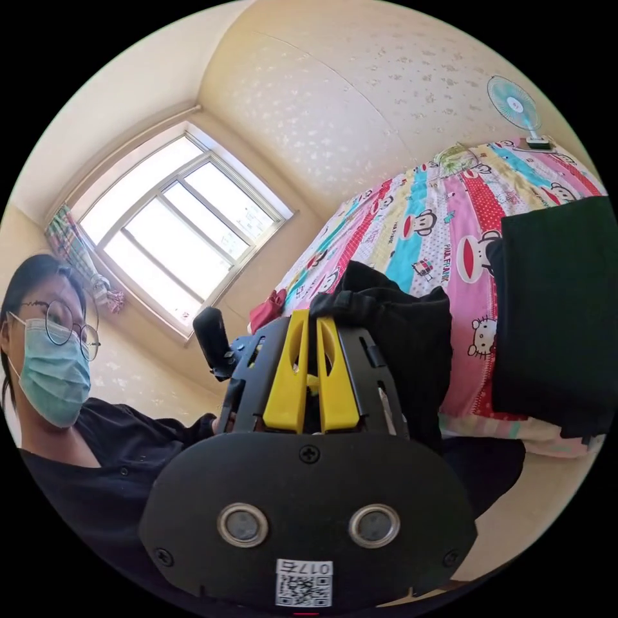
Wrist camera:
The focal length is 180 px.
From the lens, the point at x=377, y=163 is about 1.171 m away.
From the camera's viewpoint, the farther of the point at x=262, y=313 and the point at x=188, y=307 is the point at x=188, y=307.
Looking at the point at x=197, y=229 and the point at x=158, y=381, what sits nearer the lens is the point at x=158, y=381.
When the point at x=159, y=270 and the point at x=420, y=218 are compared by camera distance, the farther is the point at x=159, y=270.
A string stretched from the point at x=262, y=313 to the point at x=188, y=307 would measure 1.077 m.
